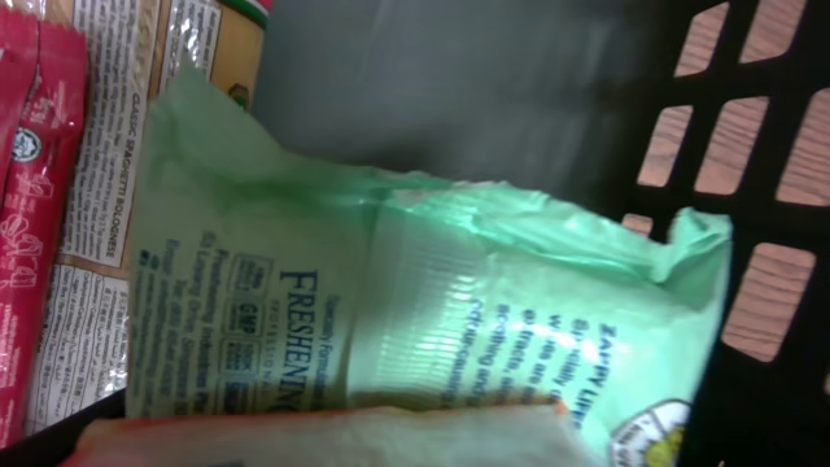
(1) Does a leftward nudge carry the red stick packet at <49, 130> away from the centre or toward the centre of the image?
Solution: away from the centre
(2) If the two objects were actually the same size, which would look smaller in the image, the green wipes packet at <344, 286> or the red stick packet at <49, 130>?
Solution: the red stick packet
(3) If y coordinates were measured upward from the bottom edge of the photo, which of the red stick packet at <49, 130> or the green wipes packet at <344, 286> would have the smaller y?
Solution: the green wipes packet
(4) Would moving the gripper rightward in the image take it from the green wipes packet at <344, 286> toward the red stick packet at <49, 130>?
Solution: no
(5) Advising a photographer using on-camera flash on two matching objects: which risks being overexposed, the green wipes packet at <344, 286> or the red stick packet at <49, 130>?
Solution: the green wipes packet
